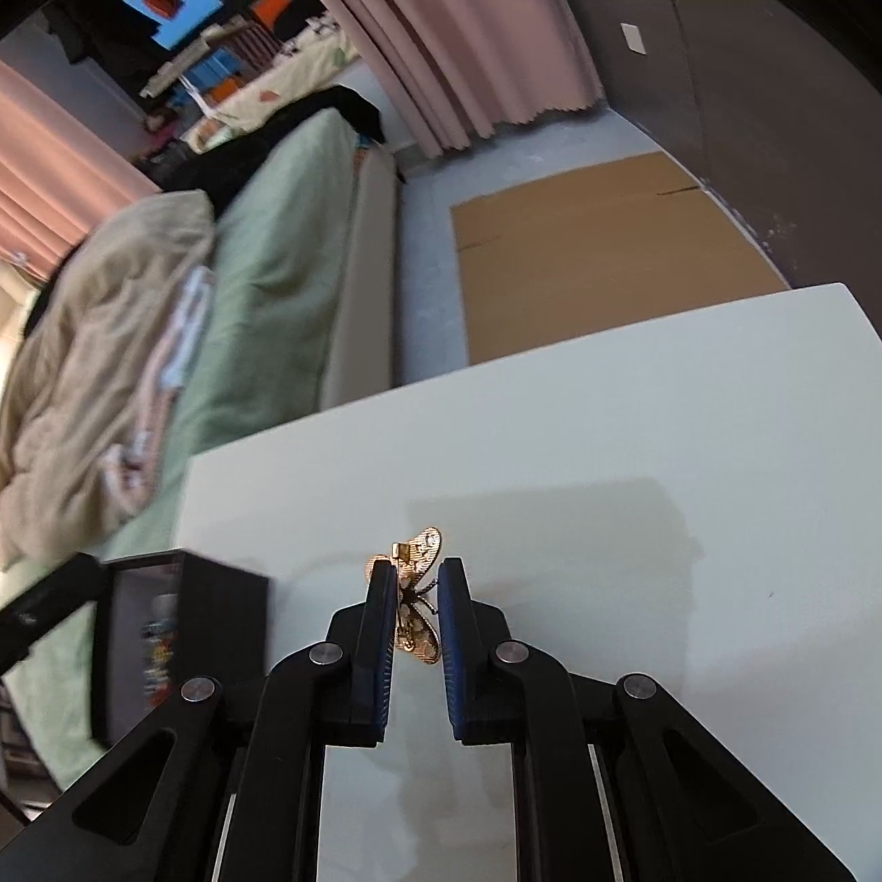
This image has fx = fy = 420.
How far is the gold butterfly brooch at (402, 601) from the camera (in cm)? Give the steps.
Physical size ≈ 3.5 cm
Edges: (402, 651), (404, 542)
Apparent size = √((404 - 402)² + (651 - 542)²) = 109 px
Depth = focal length · physical size / apparent size = 420 · 3.5 / 109 = 13.5 cm
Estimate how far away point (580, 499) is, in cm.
14.9
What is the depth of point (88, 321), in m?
0.446
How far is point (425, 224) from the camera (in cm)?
107.9
